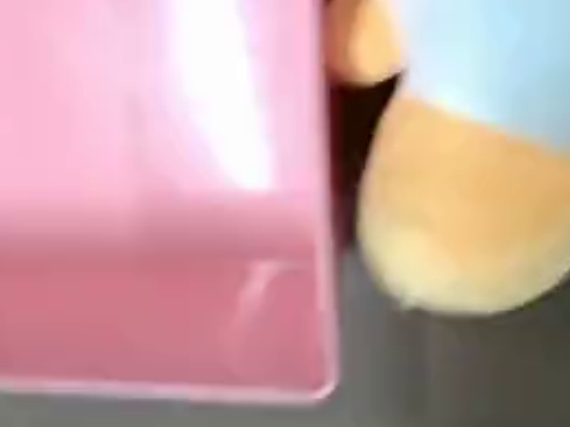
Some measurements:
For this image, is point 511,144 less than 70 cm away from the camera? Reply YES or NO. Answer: YES.
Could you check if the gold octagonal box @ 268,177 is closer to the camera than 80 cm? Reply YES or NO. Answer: Not found.
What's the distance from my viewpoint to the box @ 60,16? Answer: 41 cm.
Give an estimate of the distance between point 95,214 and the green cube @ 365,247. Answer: Not in this picture.
